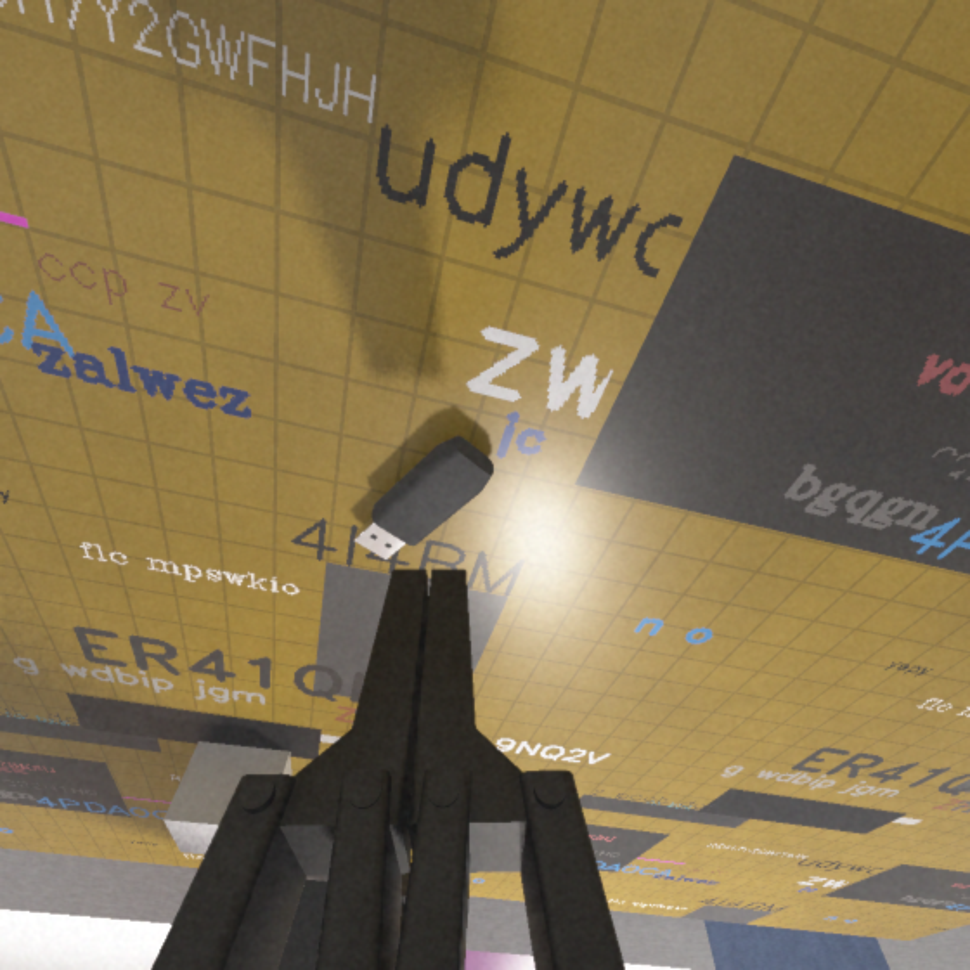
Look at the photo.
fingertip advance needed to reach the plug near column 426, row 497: 1.2 inches
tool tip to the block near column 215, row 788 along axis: 1.4 inches
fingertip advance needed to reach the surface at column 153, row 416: 1.7 inches
